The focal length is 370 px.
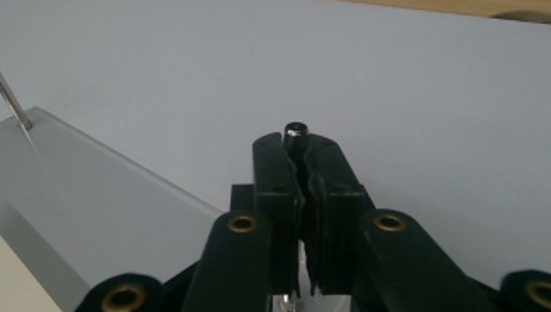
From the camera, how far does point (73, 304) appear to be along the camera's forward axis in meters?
0.153

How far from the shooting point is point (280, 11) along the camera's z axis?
25.5 centimetres

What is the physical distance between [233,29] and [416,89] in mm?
137

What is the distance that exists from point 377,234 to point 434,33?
0.169m

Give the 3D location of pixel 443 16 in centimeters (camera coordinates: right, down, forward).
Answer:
(9.3, -7.8, 20.6)

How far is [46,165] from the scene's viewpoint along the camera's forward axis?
0.215m

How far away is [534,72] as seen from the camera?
0.168 meters

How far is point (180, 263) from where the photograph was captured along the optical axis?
5.87 inches

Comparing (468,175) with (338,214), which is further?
(468,175)

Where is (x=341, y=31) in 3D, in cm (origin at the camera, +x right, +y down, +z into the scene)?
(4.0, -7.5, 22.2)

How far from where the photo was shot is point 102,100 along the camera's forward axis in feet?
0.797

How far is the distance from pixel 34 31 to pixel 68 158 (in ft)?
0.719

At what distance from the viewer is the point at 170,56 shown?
0.837ft

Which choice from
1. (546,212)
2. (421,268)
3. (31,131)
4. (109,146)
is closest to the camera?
(421,268)

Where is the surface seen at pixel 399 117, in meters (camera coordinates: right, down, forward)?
(0.057, -0.018, 0.171)

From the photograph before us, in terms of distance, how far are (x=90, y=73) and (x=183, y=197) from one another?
0.158 meters

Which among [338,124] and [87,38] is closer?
[338,124]

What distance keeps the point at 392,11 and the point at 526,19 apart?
0.250ft

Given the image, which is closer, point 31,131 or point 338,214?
point 338,214

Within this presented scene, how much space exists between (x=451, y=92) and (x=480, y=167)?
0.043 m

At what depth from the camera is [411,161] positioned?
0.155 m

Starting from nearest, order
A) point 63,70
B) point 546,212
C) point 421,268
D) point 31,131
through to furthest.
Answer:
point 421,268 < point 546,212 < point 31,131 < point 63,70

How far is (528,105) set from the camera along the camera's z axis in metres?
0.158
